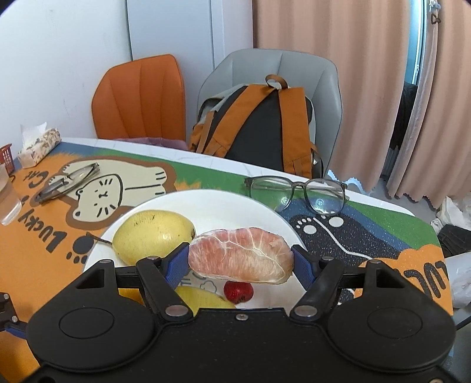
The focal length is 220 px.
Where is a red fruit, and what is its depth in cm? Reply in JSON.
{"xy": [238, 291], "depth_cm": 16.5}
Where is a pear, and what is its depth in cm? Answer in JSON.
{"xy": [151, 234], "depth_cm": 16.6}
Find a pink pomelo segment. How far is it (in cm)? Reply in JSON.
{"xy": [240, 256], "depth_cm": 13.4}
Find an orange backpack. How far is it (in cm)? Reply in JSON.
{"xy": [259, 126], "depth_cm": 54.1}
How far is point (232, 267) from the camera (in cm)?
13.2
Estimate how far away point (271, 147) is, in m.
0.52
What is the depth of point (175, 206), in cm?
23.2
